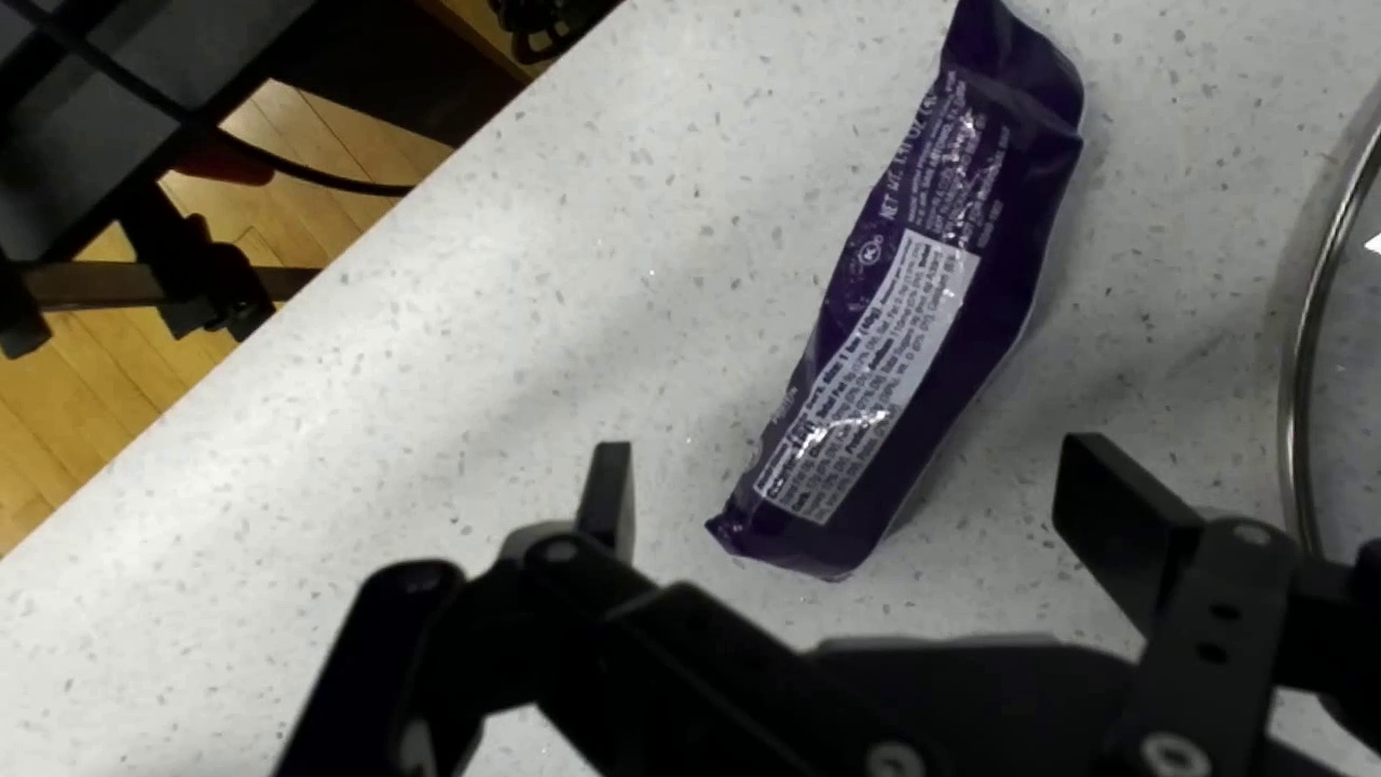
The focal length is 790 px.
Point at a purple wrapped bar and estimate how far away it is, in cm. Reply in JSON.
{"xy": [901, 313], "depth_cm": 17.8}
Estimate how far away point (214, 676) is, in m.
0.23
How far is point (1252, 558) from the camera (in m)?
0.11
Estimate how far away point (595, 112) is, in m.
0.20
